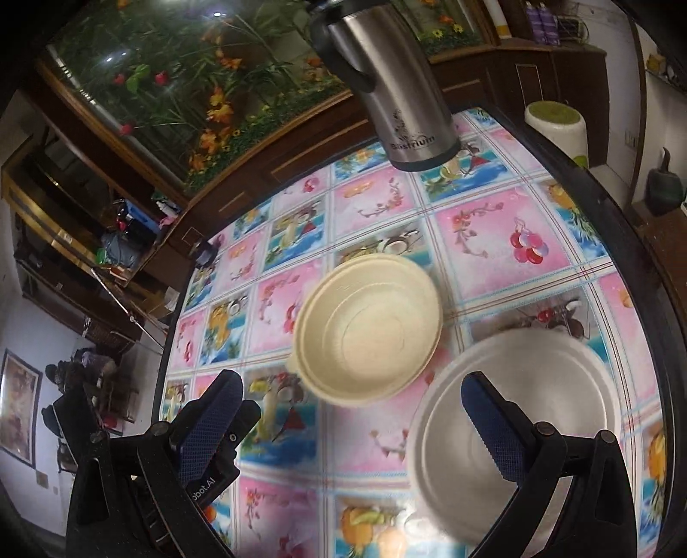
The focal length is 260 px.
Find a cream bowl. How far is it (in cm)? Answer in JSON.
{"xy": [369, 335], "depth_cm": 27.2}
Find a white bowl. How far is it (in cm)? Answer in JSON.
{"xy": [451, 458], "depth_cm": 16.0}
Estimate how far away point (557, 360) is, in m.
0.136
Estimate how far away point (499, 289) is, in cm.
22.4
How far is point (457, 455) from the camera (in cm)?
16.4
